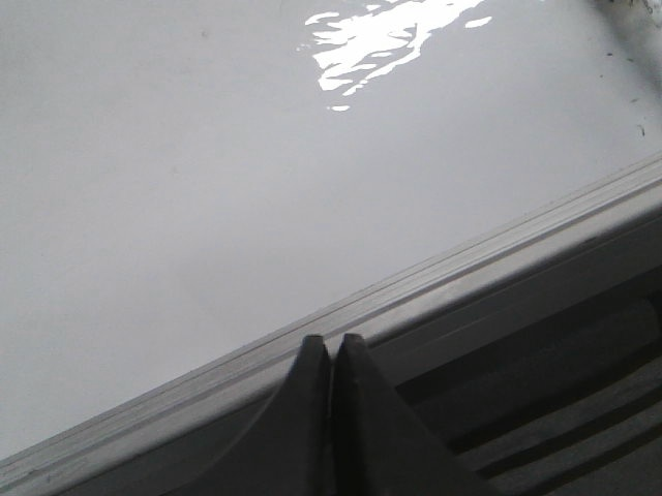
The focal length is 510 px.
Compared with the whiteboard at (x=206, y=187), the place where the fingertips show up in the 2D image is lower.
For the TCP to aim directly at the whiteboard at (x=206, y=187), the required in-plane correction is 5.1 cm left and 1.2 cm up.
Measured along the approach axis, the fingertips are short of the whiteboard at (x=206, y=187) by 11.3 cm.
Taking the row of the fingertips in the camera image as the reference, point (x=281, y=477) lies below it.
